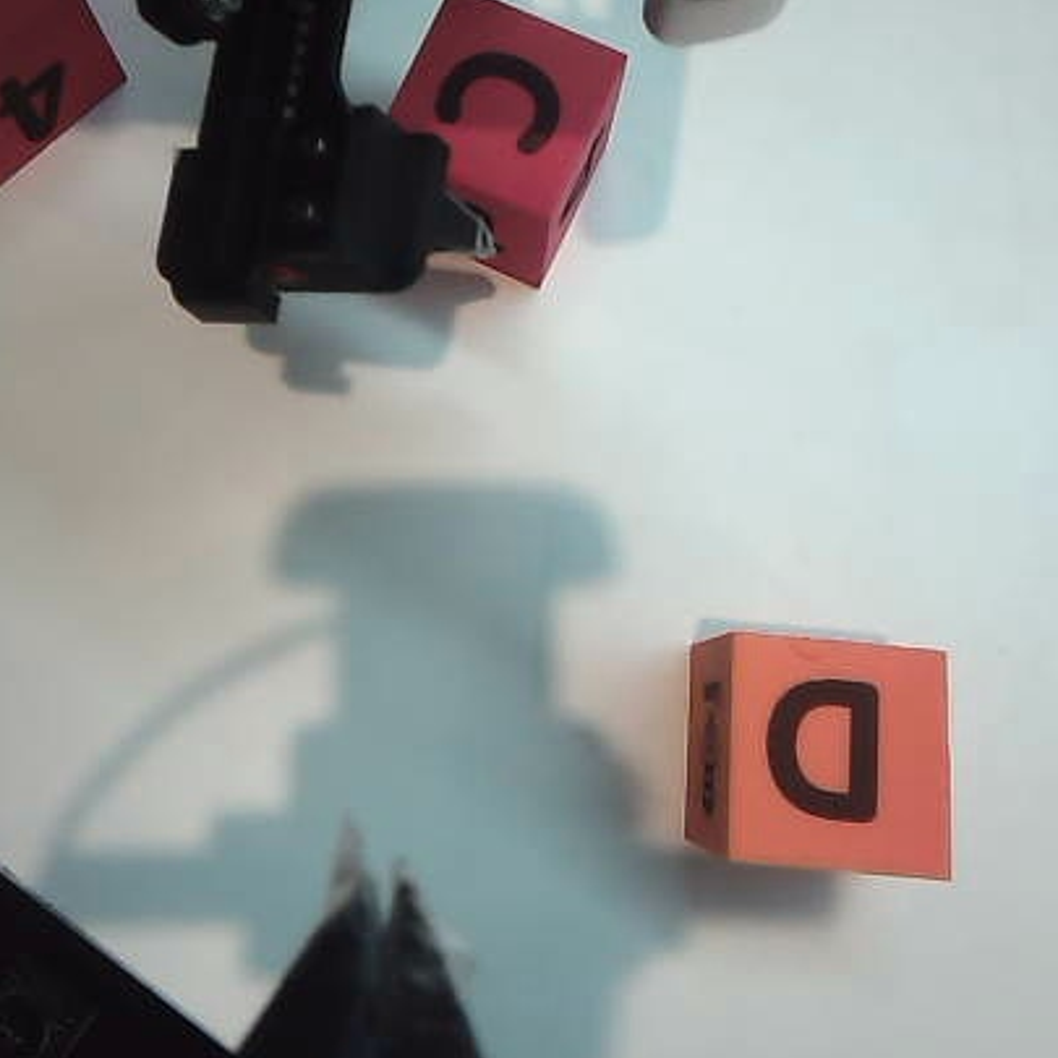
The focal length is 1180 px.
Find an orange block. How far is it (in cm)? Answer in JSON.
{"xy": [821, 745], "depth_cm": 27.1}
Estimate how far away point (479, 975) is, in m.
0.305
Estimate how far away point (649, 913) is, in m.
0.310
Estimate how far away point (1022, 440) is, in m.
0.341
